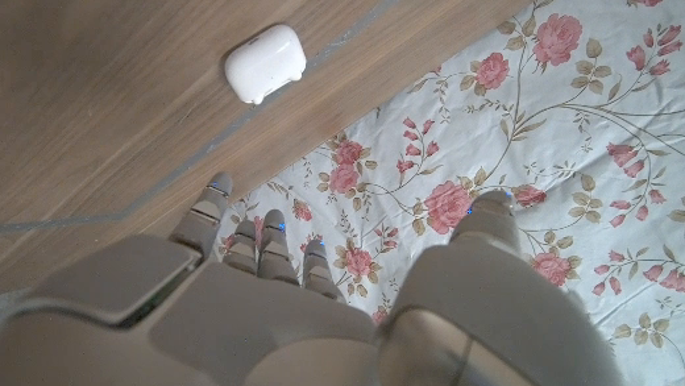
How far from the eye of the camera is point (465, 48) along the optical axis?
509 millimetres

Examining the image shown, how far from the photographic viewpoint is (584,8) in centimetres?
47.1

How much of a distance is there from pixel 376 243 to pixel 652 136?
42.3cm

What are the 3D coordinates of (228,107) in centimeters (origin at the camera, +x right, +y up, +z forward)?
(-10.8, 7.4, 27.2)

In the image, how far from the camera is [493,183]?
52.3cm

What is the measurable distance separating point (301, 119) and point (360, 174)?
0.207 metres

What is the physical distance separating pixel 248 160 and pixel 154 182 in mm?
130

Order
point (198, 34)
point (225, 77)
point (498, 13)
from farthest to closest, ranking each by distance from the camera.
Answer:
point (498, 13) > point (225, 77) > point (198, 34)

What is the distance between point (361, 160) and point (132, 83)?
16.48 inches

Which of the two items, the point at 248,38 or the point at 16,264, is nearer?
the point at 248,38

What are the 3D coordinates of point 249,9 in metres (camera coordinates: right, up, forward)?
(-0.060, 0.108, 0.190)

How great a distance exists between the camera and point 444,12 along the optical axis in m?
0.348

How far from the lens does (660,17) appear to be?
0.451 m

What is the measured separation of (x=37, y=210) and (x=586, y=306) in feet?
2.398

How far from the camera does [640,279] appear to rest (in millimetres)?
481

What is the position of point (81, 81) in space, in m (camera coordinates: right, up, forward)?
(-0.154, 0.061, 0.163)

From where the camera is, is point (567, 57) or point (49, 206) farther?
point (567, 57)

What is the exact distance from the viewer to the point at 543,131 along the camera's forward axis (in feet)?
1.625

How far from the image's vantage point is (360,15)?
0.862 feet

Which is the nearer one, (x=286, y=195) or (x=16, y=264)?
(x=16, y=264)

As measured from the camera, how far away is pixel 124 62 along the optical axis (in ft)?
0.554

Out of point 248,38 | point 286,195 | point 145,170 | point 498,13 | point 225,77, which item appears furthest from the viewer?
point 286,195
